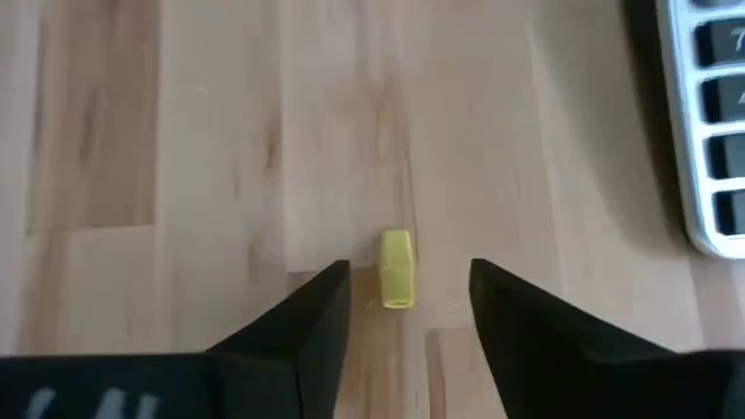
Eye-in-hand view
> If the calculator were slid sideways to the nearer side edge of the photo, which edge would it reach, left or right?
right
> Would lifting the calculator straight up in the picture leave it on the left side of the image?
no
